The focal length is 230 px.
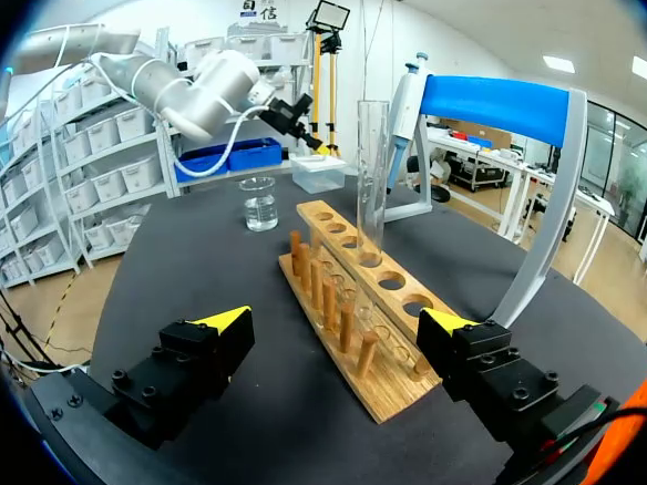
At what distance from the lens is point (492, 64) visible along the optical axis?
2.563 m

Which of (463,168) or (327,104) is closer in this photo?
(327,104)

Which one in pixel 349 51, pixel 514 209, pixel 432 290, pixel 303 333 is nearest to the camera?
pixel 303 333

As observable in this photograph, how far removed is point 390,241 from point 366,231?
21.3 cm

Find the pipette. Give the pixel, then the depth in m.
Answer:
(406, 109), 0.273 m

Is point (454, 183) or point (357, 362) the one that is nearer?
point (357, 362)

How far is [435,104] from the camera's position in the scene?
0.256 meters

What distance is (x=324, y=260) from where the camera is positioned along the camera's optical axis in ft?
0.998

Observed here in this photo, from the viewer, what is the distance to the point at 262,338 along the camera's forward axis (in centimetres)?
22.2

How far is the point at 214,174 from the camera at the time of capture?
61.44 inches

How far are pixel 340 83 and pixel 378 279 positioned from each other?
2532 millimetres

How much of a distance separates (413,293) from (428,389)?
88 millimetres

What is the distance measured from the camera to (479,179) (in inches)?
103.24

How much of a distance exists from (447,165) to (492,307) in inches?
120.51

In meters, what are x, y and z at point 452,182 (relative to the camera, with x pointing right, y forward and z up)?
(1.882, 2.964, 0.868)

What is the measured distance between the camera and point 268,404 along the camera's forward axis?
160mm

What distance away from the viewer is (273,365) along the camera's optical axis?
0.195 m

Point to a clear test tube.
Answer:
(371, 181)

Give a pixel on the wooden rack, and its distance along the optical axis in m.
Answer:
[360, 313], 0.229 m

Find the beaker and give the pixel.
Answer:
(260, 205)

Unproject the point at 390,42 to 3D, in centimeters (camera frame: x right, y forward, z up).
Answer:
(76.4, 193.7, 237.4)
